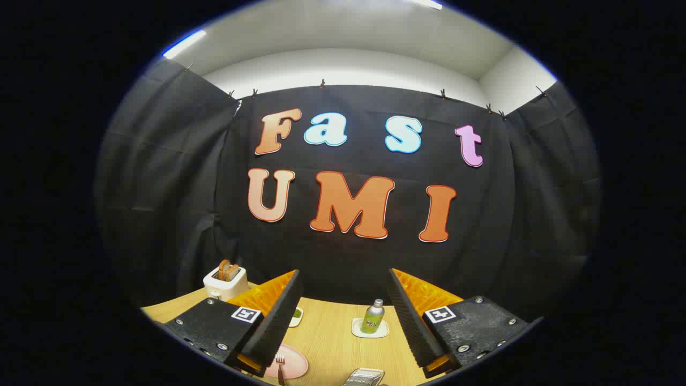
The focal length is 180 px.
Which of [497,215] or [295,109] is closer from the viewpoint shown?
[497,215]

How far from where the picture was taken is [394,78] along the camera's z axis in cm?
80.7

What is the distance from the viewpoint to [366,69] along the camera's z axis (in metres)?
0.84

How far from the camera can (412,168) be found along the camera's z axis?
2.419 feet

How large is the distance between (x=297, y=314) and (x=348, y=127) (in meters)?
0.98

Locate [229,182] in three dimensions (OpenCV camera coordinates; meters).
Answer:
(-0.708, -0.125, 0.882)

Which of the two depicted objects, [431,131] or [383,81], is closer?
[431,131]

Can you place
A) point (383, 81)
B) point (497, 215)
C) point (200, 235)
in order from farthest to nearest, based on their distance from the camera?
point (383, 81)
point (200, 235)
point (497, 215)

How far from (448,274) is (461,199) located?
1.408 feet

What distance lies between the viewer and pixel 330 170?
2.608ft

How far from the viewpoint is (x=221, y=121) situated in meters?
0.82

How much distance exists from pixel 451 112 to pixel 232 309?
110.0cm

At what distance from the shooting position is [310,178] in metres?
0.81

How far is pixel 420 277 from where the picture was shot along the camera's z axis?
71.3 centimetres

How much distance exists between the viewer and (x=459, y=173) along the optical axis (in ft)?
2.30

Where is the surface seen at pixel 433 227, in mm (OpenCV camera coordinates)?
(384, 140, 713)

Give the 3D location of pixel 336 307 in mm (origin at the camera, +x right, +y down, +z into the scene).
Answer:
(-49, 539, 629)

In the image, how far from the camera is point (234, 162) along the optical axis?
2.927ft

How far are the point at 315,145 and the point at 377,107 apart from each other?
398 mm

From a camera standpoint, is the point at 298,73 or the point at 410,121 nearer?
the point at 410,121

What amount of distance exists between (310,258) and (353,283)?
255 mm

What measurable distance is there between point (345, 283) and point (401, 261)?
11.48 inches

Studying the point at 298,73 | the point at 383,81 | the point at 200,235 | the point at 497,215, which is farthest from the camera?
the point at 298,73
